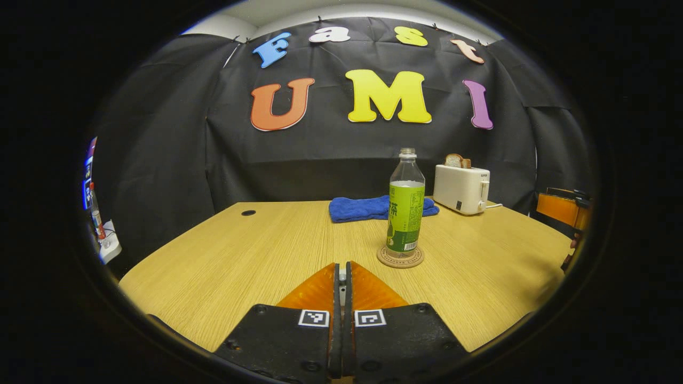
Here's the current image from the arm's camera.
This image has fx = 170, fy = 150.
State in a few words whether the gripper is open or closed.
Nearly fully closed

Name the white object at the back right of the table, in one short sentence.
It is a toaster with bread in it.

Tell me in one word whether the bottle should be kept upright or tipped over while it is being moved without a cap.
Upright

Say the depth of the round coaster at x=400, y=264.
24.0 centimeters

